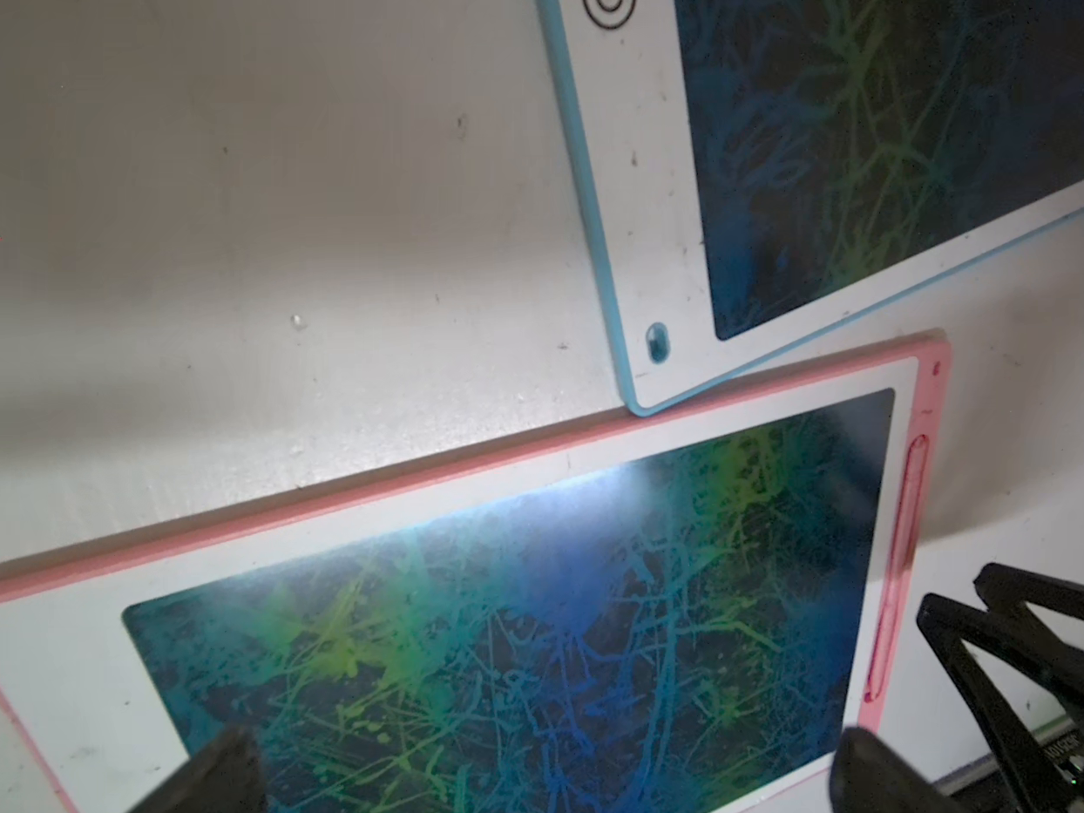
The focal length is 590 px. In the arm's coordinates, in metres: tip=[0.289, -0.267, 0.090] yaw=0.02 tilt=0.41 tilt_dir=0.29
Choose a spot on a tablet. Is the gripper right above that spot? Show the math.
Tablet: pixel (546, 650)
Where the gripper would land: (440, 532)
Error right in the picture: about 0.031 m
Error up in the picture: about -0.049 m
Picture right, in the arm's axes = (cos(yaw), sin(yaw)) = (cos(0.02), sin(0.02)) = (1.000, 0.020)
Picture up, in the arm's axes = (-sin(yaw), cos(yaw)) = (-0.020, 1.000)
Move = error right * picture right + error up * picture up = 0.031 * (1.000, 0.020) + (-0.049) * (-0.020, 1.000) = (0.032, -0.048) m
Target = tip + move = (0.289, -0.267) + (0.032, -0.048) = (0.321, -0.315) m
Distance to move = sqrt(0.032^2 + (-0.048)^2) = 0.058 m
Lined up (within 0.02 m)? 0.058 >= 0.02, so no
